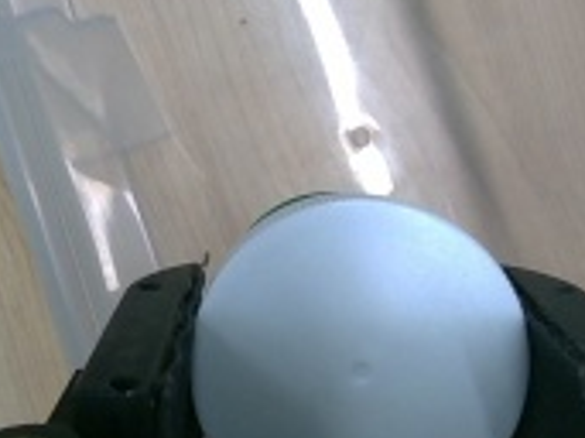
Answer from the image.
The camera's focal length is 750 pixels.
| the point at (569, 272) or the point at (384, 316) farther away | the point at (569, 272) |
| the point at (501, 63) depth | 0.229m |
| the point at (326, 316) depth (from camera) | 0.084m |
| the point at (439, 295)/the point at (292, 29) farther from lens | the point at (292, 29) |
